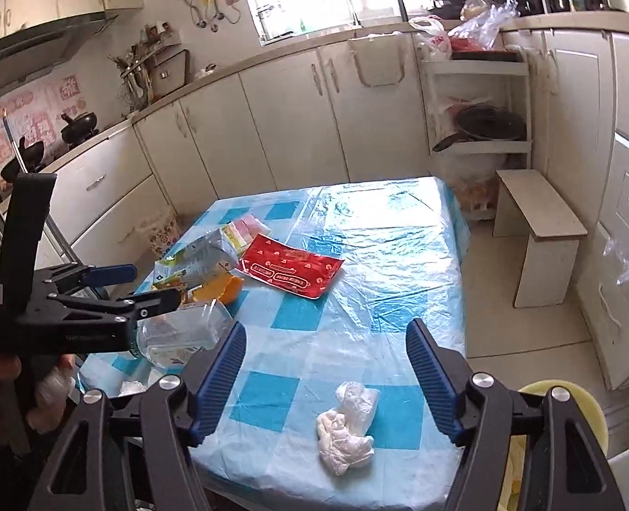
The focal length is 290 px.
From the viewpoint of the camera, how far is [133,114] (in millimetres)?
1485

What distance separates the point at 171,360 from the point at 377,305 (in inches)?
9.08

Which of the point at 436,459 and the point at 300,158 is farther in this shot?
the point at 300,158

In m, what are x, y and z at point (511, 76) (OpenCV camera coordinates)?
(0.710, -0.656, 0.700)

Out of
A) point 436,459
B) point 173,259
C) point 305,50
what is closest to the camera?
point 436,459

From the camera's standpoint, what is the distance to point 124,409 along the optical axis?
66 mm

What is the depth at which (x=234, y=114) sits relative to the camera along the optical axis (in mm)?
1169

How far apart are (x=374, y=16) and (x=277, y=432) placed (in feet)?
5.771

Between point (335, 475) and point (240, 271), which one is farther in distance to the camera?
point (240, 271)

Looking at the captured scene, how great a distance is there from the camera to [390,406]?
0.197 m

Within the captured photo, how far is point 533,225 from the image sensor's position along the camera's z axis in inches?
21.09

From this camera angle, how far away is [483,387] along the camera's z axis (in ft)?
0.220

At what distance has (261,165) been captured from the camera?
1317mm

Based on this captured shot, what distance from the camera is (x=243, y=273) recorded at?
1.303 feet

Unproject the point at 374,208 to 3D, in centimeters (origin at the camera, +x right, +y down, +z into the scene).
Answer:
(9.5, -7.5, 44.3)

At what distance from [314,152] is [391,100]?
0.407 meters

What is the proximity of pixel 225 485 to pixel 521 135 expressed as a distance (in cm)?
114.1

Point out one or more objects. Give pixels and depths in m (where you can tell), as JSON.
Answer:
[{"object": "crumpled tissue", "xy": [347, 426], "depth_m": 0.183}, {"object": "low white stool", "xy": [540, 231], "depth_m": 0.516}, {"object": "yellow bin", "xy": [591, 416]}, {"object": "pan", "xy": [484, 124], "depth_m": 0.804}]
